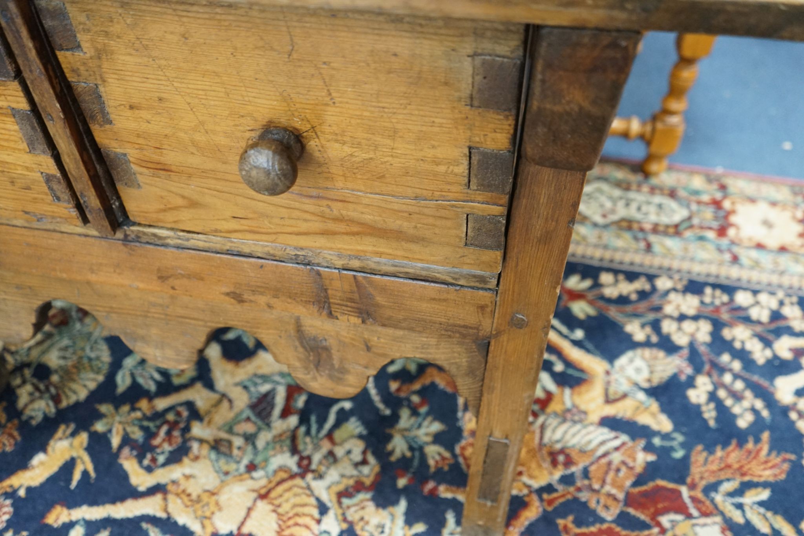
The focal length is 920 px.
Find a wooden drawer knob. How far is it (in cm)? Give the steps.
Pixel: (271, 161)
Edges: (254, 191), (289, 131)
Size in the image = sqrt((289 - 254)**2 + (191 - 131)**2) = 69 px
Physical size ~ 5.0 cm
Distance = focal length * physical size / size in the image = 920 * 5.0 / 69 = 66.7 cm
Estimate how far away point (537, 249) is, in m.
0.726
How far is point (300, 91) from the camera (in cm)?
66.5
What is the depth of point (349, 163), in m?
0.703
